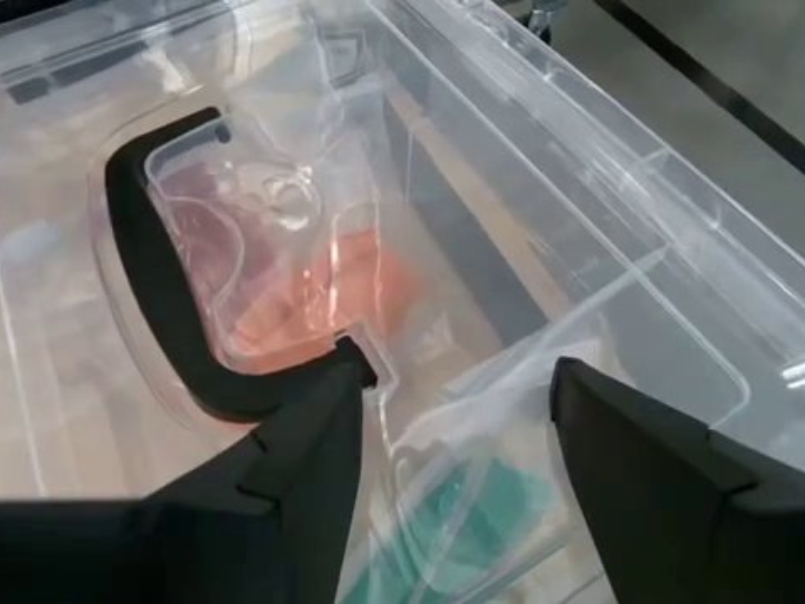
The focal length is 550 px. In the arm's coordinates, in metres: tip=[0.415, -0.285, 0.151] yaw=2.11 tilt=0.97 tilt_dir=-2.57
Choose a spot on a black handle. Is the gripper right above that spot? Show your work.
Black handle: at (237, 396)
Going straight down, the gripper lands at: (449, 550)
Gap right in the picture ≈ -0.098 m
Gap up in the picture ≈ 0.064 m
Picture right, in the arm's axes = (cos(yaw), sin(yaw)) = (cos(2.11), sin(2.11)) = (-0.513, 0.858)
Picture up, in the arm's axes = (-sin(yaw), cos(yaw)) = (-0.858, -0.513)
Move = gap right × picture right + gap up × picture up = -0.098 × (-0.513, 0.858) + 0.064 × (-0.858, -0.513) = (-0.005, -0.117) m
Goal = tip + move = (0.415, -0.285) + (-0.005, -0.117) = (0.410, -0.402) m
Length of the move = √((-0.005)² + (-0.117)²) = 0.117 m
Lined up (within 0.02 m)? 0.117 ≥ 0.02, so no
